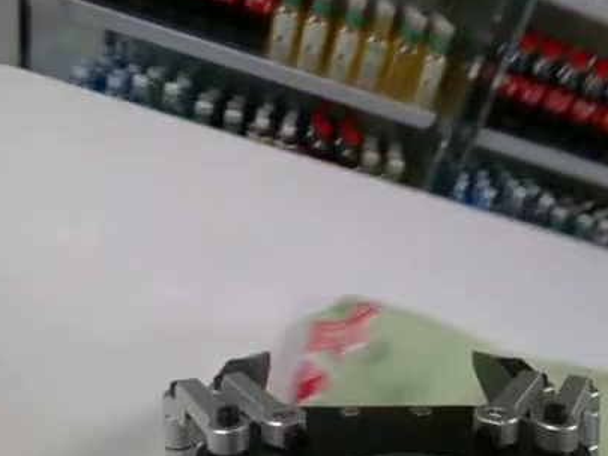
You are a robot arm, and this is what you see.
Operator: Find the depth of the point at (491,203). Measure in mm.
Robot: 1310
Operator: What's the distance from my viewpoint to the point at (503,18) in mm?
Robot: 1026
Operator: Which is farther out, the point at (400,198) or the point at (538,80)?
Robot: point at (538,80)
Operator: Is it the point at (144,332) or the point at (252,48) that's closer to the camera?
Robot: point at (144,332)
Operator: Work out how far the point at (329,62) is from the camera's viewpoint. Measure in mm.
Robot: 1199
Operator: how far is it the point at (503,18) to the point at (252,48)
Measure in mm.
Robot: 569
